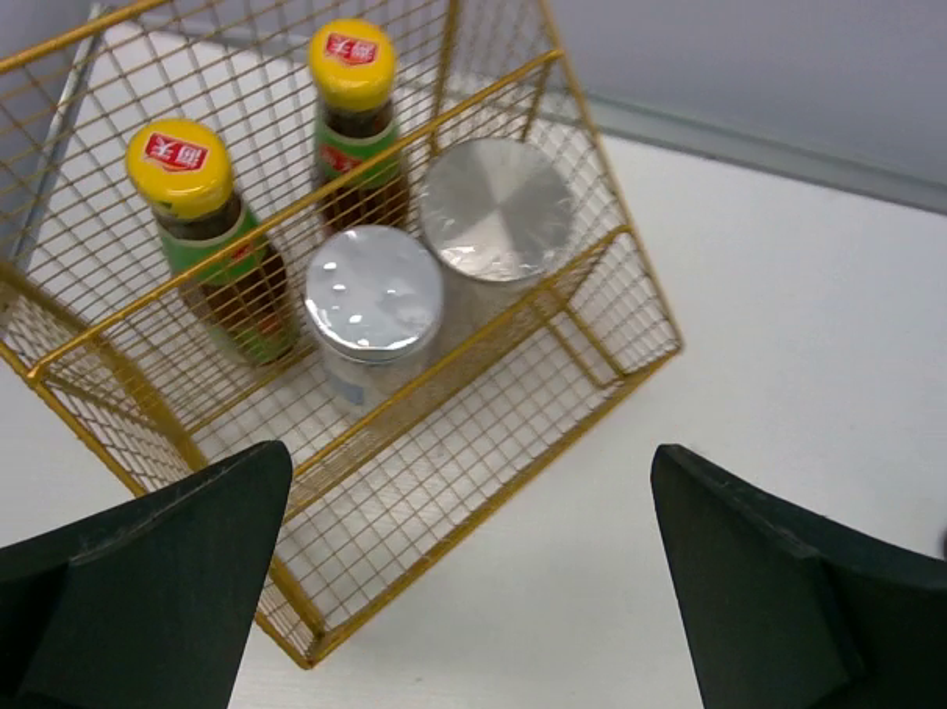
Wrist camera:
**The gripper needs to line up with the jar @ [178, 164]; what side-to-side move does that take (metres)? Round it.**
It comes to 0.10 m left.

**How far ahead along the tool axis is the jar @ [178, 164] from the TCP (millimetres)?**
Something like 100 mm.

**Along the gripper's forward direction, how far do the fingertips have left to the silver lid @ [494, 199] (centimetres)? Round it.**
Roughly 14 cm ahead of the tips.

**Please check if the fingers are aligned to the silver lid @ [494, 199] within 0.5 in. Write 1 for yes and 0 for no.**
0

